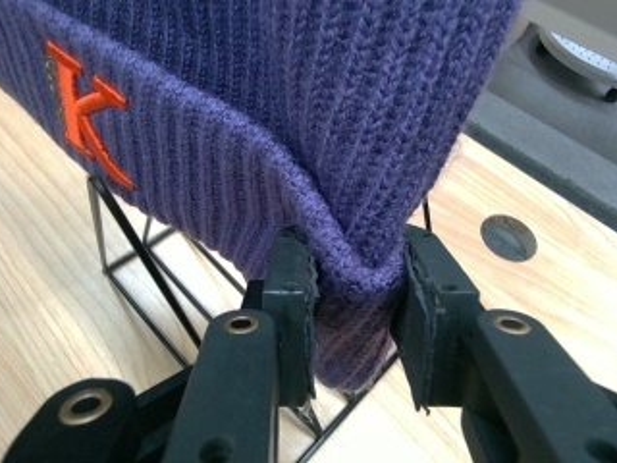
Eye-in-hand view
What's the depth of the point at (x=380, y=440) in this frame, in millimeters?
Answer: That's 255 mm.
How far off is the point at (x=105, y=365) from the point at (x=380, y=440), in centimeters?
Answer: About 18.0 cm apart.
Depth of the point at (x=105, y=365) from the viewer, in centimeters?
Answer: Its depth is about 26.8 cm.
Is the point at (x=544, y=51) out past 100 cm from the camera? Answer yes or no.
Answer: Yes.
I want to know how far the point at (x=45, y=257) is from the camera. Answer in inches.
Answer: Depth: 12.2 in.
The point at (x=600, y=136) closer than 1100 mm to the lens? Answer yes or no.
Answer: No.
